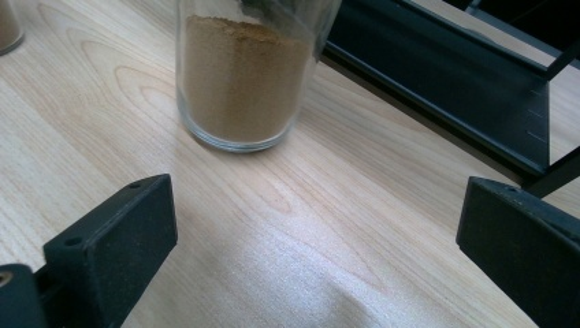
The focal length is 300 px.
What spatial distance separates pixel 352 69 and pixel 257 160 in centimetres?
8.6

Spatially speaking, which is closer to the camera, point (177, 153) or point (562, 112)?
point (177, 153)

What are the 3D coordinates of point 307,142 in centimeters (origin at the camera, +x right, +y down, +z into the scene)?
(0.7, -0.8, 11.9)

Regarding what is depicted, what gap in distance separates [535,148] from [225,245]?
148 millimetres

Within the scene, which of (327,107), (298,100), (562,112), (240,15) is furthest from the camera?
(562,112)

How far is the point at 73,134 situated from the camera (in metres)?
0.093

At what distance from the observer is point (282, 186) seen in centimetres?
10.2

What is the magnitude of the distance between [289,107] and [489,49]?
0.673 ft

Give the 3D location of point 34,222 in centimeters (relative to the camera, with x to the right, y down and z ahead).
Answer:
(-6.4, 1.5, 7.4)

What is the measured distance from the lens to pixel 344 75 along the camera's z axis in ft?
0.518

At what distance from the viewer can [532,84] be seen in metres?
0.197

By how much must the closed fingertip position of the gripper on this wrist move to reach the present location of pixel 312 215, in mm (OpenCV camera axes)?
(-1, 10, -15)

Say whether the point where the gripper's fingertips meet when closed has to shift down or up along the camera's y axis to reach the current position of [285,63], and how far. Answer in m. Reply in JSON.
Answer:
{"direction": "up", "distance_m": 0.033}

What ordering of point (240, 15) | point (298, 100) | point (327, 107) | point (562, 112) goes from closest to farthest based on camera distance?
point (240, 15) → point (298, 100) → point (327, 107) → point (562, 112)

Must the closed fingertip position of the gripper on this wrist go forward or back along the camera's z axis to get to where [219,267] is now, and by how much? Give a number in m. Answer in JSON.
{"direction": "back", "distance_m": 0.034}

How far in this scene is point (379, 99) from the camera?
0.152m

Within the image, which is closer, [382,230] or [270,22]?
[270,22]

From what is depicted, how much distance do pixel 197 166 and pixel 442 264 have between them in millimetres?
87

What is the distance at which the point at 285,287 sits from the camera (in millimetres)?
80

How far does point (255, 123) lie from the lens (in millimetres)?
93

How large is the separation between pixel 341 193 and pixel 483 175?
0.074 metres

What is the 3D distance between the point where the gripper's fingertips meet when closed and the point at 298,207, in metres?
0.017

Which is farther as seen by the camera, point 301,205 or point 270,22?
point 301,205

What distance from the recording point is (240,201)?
0.306 feet

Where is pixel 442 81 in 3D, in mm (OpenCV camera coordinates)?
(83, -45, 161)

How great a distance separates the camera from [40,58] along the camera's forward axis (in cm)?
11.0

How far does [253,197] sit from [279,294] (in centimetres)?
3.1
